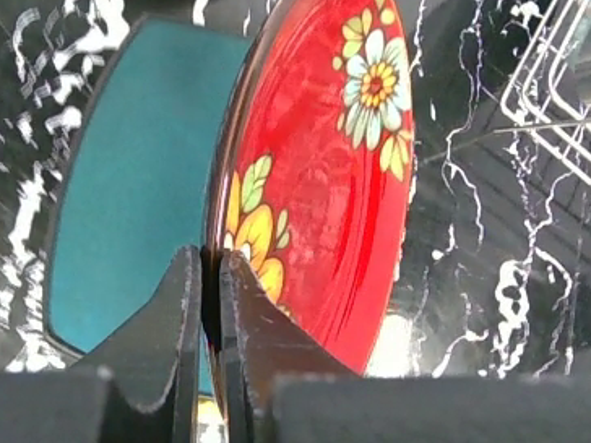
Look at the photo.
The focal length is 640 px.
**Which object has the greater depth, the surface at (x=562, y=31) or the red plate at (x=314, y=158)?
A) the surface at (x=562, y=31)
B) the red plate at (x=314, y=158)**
A)

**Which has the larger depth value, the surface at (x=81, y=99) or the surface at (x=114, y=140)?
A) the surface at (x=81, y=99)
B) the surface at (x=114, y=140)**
A)

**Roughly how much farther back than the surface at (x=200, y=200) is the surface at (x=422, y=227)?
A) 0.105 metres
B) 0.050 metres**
A)

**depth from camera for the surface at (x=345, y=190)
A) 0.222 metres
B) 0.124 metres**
A)

